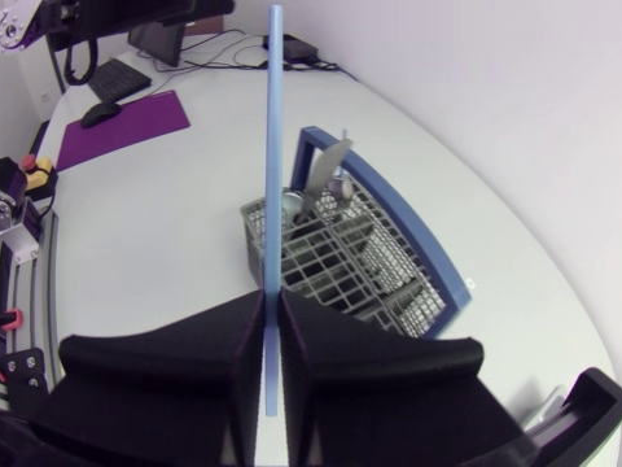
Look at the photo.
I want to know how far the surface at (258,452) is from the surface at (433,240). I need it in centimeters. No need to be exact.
Close to 28 cm.

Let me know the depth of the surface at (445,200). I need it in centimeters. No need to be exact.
It's about 55 cm away.

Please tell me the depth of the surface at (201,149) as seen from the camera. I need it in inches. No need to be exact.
The depth is 22 in.

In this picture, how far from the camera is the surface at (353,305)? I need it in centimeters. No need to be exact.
About 26 cm from the camera.

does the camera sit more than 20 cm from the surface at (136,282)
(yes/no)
Yes

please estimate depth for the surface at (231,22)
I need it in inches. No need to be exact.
Looks like 60 in.

